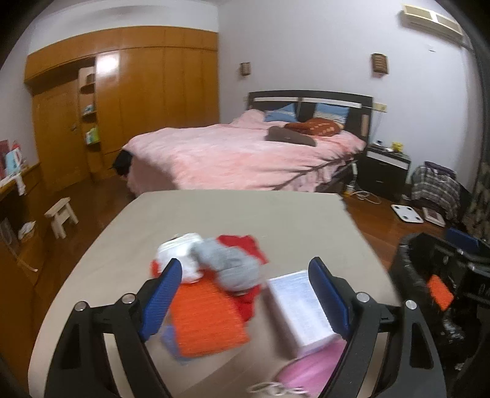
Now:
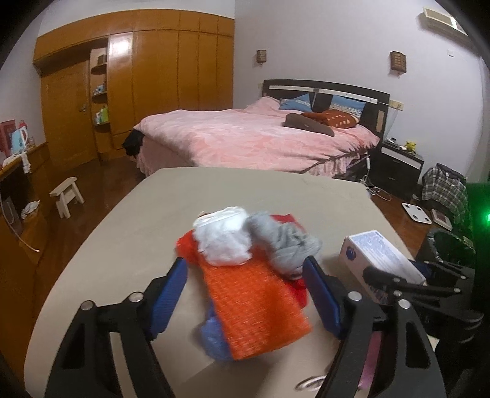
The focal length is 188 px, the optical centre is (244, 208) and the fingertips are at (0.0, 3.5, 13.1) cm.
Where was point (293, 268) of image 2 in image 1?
[231, 286]
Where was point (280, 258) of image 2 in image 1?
[221, 278]
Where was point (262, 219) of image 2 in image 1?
[203, 248]
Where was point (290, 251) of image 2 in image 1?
[229, 272]
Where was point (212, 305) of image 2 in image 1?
[169, 314]
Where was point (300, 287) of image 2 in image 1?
[246, 301]
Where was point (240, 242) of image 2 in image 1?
[188, 265]
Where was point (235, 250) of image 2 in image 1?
[184, 271]
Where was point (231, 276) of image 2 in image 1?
[185, 292]
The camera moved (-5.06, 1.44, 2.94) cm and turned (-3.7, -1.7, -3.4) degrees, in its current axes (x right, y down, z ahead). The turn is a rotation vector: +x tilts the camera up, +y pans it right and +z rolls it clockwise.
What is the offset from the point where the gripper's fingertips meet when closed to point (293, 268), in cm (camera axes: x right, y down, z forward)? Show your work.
Same point in image 1: (231, 286)
Lens distortion: too large to triangulate
Depth ≈ 14.7 cm
Right of the camera ≈ 4.0 cm
Down from the camera ≈ 5.0 cm
From the fingertips = (right, down, depth) − fingertips = (4.0, 5.0, 14.7) − (0.0, 3.5, 13.1) = (4.0, 1.5, 1.6) cm
Between the fingers? no
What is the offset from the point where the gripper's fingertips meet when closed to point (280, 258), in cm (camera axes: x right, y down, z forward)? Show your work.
Same point in image 1: (221, 278)
Lens distortion: small
With the camera's turn undone = (221, 278) rotated by (3.7, 1.7, 3.4) degrees = (223, 263)
Shift in x = 223 − 280 = -57 px
Pixels from centre = 223 − 244 = -21 px
Depth = (focal length × move right − pixels from centre × move ahead) ÷ shift = (188 × (-5.06) − (-21) × 2.94) ÷ (-57) = (-951.28 − (-61.74)) ÷ (-57) = -889.54 ÷ (-57) = 15.6 cm
Right of the camera ≈ 3.1 cm
Down from the camera ≈ 4.3 cm
From the fingertips = (right, down, depth) − fingertips = (3.1, 4.3, 15.6) − (0.0, 3.5, 13.1) = (3.1, 0.8, 2.5) cm
Between the fingers? no
